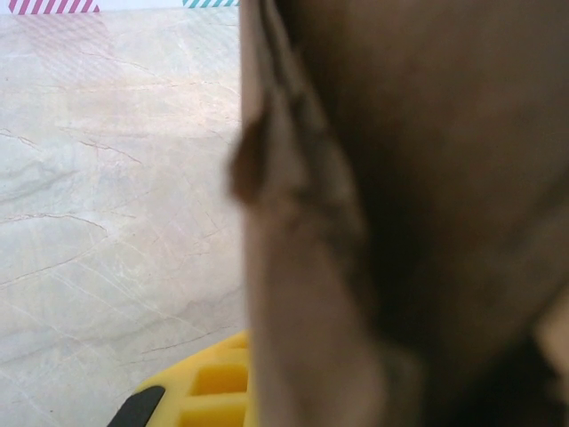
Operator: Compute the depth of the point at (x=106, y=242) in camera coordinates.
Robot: The point at (x=106, y=242) sits about 0.195 m away.
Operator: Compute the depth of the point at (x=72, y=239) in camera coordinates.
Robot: The point at (x=72, y=239) sits about 0.196 m away.
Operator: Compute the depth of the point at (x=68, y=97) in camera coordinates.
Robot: The point at (x=68, y=97) sits about 0.276 m away.
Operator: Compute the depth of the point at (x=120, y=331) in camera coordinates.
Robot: The point at (x=120, y=331) sits about 0.166 m away.
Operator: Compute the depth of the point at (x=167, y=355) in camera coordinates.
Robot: The point at (x=167, y=355) sits about 0.159 m away.
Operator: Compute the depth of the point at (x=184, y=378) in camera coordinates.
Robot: The point at (x=184, y=378) sits about 0.064 m away.
